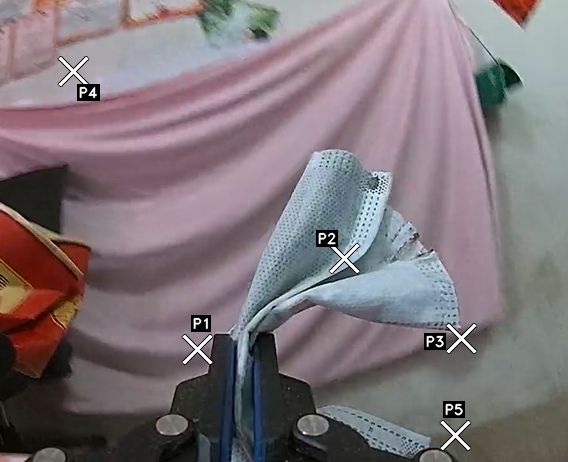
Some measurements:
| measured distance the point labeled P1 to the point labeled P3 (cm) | 78.8 |
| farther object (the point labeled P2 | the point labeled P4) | point labeled P4 |
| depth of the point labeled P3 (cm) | 109.6 |
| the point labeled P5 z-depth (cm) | 107.0 |
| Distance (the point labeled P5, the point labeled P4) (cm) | 170.8 |
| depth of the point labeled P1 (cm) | 100.9 |
